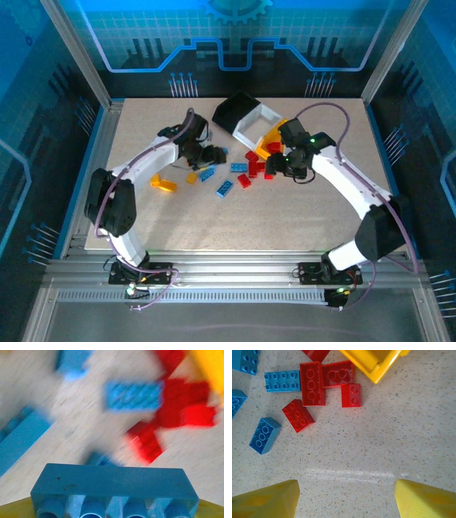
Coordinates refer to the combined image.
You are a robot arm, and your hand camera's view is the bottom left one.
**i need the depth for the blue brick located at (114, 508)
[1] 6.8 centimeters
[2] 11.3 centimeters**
[1] 6.8 centimeters

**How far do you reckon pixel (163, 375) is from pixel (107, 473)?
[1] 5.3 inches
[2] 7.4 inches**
[2] 7.4 inches

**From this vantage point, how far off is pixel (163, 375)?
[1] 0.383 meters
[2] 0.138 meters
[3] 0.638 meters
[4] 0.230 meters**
[4] 0.230 meters

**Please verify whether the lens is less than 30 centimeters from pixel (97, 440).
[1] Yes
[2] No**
[1] Yes

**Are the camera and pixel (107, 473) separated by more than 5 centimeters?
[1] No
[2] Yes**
[2] Yes

